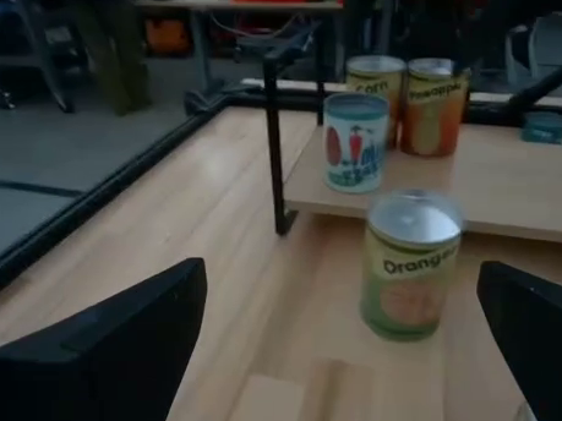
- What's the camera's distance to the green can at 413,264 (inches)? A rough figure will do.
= 10
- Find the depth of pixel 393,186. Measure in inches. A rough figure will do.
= 16
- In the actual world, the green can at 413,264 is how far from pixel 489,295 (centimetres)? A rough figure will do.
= 16
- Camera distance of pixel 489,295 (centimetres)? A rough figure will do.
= 10
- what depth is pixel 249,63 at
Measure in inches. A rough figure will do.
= 149
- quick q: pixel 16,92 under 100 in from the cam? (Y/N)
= N
